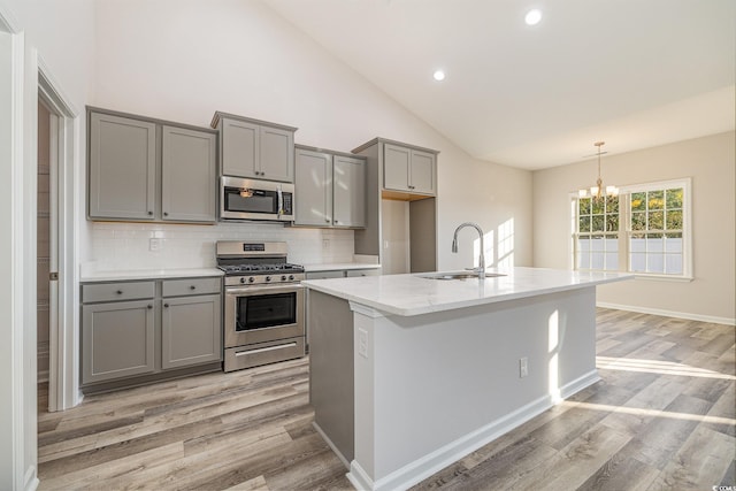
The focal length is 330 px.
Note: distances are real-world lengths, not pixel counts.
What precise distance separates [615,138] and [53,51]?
6.35 metres

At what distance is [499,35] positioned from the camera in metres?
3.58

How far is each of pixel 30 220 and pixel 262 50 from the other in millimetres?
3319

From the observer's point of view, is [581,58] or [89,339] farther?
[581,58]

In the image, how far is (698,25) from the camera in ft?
9.76

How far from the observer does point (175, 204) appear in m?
3.05

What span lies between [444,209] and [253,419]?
14.1ft

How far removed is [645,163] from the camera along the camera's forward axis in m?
5.43

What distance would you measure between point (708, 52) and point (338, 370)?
4.45 m

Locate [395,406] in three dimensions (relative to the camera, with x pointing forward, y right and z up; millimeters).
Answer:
(1579, 130, -772)

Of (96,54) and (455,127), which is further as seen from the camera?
(455,127)

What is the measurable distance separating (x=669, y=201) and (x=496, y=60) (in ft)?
12.6

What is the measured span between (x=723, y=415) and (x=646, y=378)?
0.60 m

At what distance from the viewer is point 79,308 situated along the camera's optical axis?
2.44 metres

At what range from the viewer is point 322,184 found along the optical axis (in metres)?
3.89

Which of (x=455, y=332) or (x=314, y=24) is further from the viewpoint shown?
(x=314, y=24)

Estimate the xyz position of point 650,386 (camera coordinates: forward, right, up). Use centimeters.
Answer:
(268, 230, -115)

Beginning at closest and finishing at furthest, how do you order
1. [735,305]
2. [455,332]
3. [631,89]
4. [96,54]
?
1. [455,332]
2. [96,54]
3. [631,89]
4. [735,305]

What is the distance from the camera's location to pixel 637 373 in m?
2.95

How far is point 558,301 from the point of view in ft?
7.98

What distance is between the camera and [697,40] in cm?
309

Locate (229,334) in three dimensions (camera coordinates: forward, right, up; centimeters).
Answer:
(298, -125, -80)

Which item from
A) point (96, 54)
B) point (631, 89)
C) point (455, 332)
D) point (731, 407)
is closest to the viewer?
point (455, 332)
